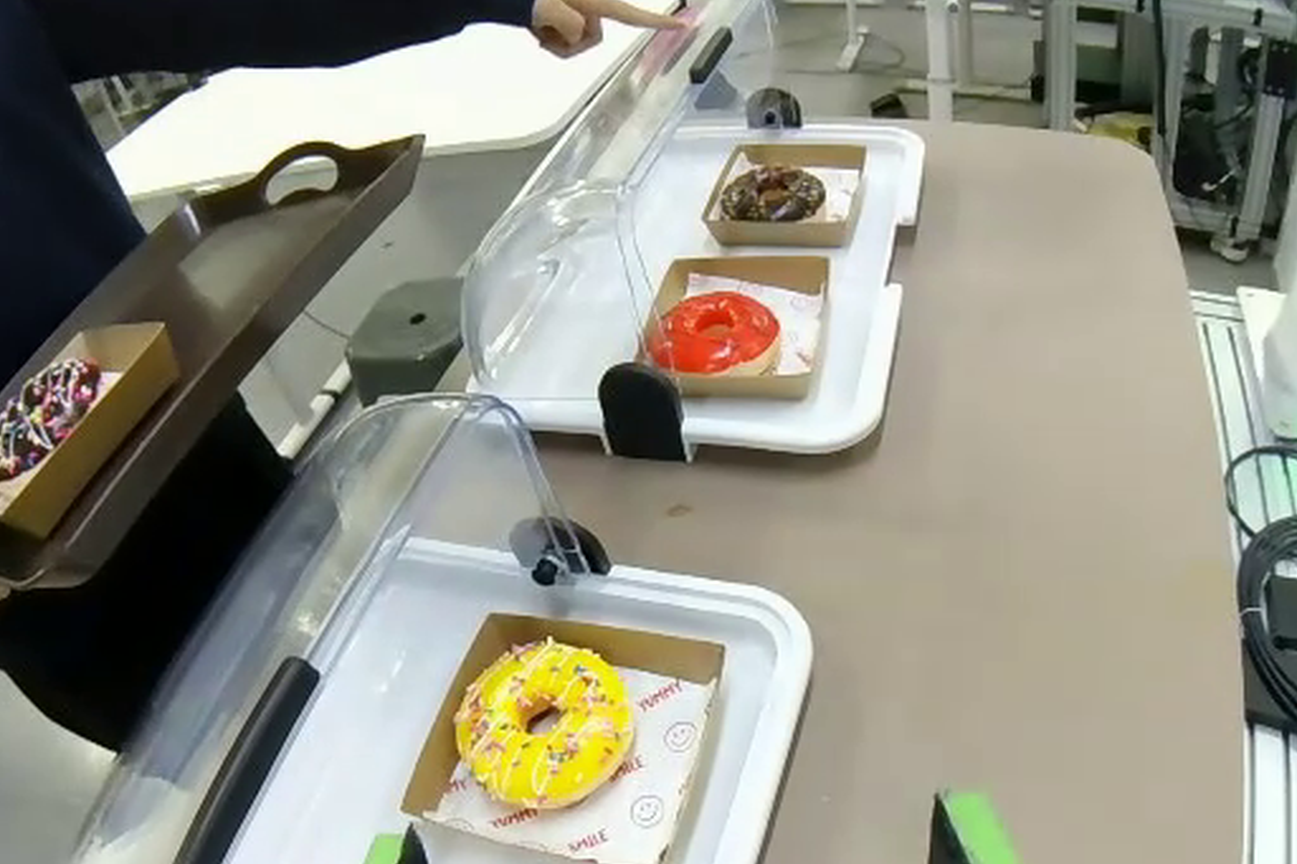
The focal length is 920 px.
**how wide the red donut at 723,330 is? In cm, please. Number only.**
8.4

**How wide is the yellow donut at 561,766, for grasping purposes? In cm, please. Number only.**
9.1

